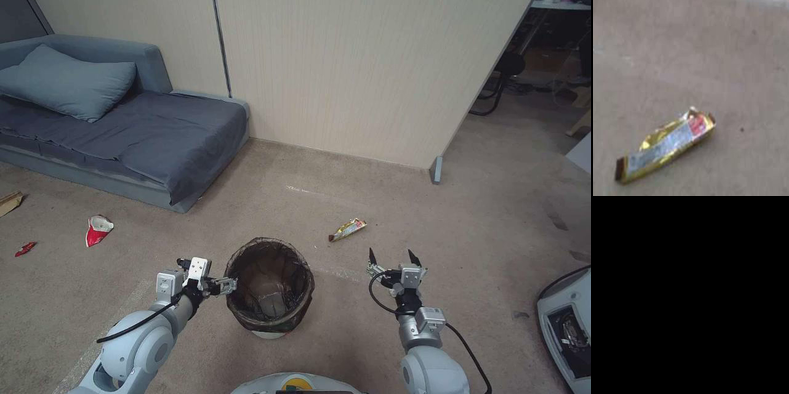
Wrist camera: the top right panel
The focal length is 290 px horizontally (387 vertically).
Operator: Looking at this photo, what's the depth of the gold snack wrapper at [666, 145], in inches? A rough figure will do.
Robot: 20 in
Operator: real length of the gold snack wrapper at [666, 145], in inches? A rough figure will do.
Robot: 8 in
